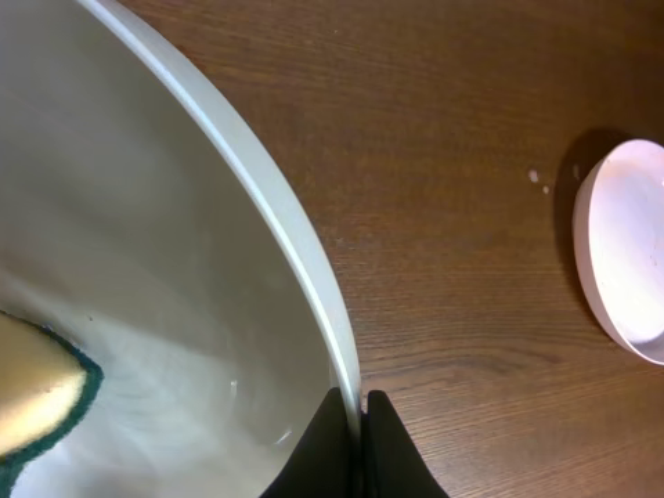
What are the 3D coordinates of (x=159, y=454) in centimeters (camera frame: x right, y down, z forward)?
(-5.3, 6.4, 14.2)

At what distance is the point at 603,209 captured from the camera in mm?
355

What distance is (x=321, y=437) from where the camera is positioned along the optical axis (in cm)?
7.1

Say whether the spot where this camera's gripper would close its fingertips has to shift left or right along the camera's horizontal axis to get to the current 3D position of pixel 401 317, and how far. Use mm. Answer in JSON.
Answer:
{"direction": "right", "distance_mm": 37}

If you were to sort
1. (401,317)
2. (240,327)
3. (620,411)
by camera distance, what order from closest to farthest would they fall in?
(240,327) < (401,317) < (620,411)

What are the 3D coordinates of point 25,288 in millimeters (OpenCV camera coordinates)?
(-93, 12, 141)

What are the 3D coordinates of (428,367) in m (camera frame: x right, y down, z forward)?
(0.058, 0.071, 0.269)

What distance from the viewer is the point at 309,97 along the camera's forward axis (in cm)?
26.0

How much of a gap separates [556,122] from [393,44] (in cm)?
15.6

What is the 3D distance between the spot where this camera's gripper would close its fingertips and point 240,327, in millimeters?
44

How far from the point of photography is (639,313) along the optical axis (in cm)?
35.7

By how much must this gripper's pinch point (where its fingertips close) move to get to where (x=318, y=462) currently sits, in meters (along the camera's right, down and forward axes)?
(-0.007, -0.004, -0.031)

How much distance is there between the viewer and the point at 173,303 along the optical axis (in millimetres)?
129

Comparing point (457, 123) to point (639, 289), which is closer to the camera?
point (457, 123)

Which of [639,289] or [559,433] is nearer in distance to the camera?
[559,433]

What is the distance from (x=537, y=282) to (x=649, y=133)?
0.221m

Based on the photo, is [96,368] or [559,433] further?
[559,433]

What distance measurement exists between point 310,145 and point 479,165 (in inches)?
4.98

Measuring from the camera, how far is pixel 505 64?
333 mm

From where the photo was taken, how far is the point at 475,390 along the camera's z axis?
0.281 m

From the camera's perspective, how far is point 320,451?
66mm

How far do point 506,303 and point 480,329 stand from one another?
0.031 m

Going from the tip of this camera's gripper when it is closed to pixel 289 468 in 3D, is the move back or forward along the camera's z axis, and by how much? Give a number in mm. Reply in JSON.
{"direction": "back", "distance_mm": 32}

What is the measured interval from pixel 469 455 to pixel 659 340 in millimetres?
214

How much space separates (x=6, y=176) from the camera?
0.126 metres

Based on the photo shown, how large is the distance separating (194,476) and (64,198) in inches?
3.55

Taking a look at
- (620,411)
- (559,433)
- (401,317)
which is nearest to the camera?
(401,317)
